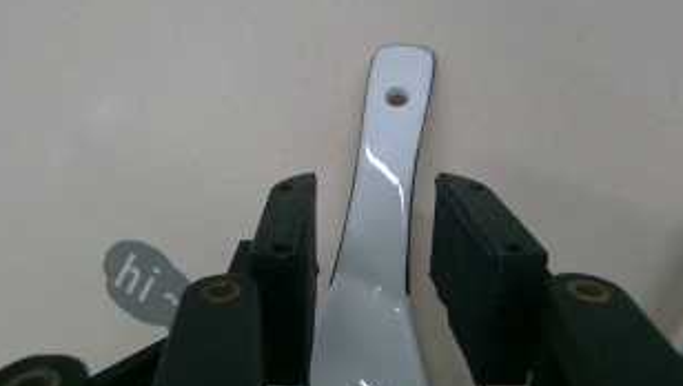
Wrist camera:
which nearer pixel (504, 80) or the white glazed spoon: the white glazed spoon
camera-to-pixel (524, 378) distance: 7.3 cm
